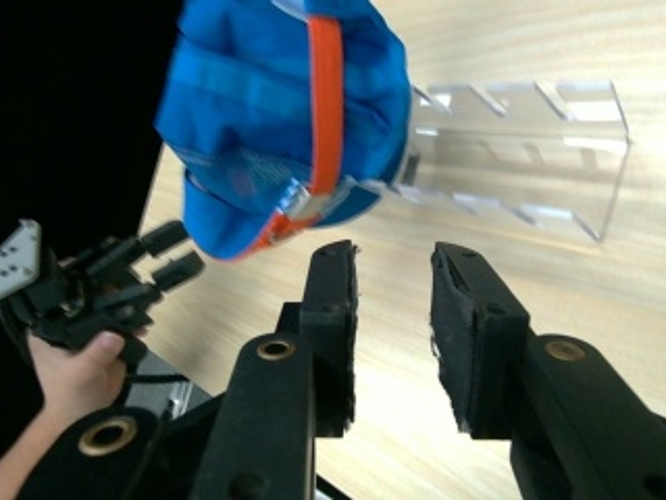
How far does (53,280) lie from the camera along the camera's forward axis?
35.1 centimetres

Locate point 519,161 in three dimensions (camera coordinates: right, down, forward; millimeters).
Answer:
(123, -58, 292)

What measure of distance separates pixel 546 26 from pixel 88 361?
1.394 feet

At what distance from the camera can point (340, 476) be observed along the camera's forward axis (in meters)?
0.343

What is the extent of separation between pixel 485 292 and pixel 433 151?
272 mm

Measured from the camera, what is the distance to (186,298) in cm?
51.5

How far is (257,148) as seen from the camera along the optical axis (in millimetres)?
225

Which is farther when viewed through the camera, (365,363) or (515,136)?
(365,363)

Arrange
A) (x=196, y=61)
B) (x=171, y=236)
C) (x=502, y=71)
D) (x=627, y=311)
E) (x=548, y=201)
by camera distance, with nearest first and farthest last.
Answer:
(x=196, y=61), (x=627, y=311), (x=548, y=201), (x=502, y=71), (x=171, y=236)

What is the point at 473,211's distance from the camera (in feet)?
0.942

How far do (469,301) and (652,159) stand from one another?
0.233 m

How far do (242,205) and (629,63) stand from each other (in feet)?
0.792

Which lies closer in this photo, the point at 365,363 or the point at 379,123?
the point at 379,123

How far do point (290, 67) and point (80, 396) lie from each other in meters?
0.337

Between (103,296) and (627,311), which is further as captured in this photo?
(103,296)

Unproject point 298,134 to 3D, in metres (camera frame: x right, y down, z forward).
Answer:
(-0.016, -0.055, 0.217)

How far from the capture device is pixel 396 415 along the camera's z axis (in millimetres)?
321

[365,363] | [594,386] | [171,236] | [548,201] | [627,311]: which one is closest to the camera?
[594,386]

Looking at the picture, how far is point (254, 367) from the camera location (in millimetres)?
67

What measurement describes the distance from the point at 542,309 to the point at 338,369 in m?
0.230

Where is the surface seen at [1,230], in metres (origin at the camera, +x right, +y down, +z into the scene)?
(-0.744, -0.045, 1.043)

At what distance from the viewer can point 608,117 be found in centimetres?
24.3

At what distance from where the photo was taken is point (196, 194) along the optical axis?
0.827ft
